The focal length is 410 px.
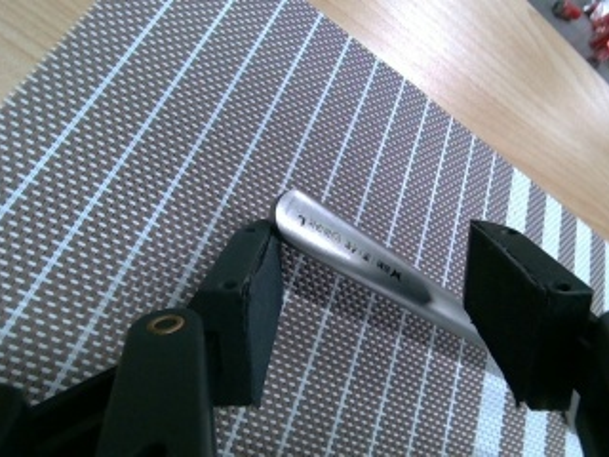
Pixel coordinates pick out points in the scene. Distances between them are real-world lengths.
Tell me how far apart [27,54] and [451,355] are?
142 millimetres

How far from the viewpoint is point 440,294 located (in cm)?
11.1

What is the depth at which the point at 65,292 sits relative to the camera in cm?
9.1

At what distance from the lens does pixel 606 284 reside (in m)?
0.181

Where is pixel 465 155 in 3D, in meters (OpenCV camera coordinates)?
(0.064, -0.029, 0.160)

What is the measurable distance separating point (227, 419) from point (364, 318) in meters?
0.046

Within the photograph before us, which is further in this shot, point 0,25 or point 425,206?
point 425,206

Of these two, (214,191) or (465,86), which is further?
(465,86)

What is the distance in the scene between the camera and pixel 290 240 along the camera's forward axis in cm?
9.3

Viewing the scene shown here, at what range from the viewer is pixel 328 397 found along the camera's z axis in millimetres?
109

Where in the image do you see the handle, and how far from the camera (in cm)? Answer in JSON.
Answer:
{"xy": [364, 261], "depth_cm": 10.8}

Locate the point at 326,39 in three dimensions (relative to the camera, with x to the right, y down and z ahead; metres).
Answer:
(0.008, -0.066, 0.143)

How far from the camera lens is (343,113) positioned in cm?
13.8

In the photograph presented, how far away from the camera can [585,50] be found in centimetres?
172.5

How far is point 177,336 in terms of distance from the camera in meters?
0.061

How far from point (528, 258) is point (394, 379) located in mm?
60

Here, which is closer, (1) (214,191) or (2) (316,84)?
(1) (214,191)

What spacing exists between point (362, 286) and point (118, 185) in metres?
0.070
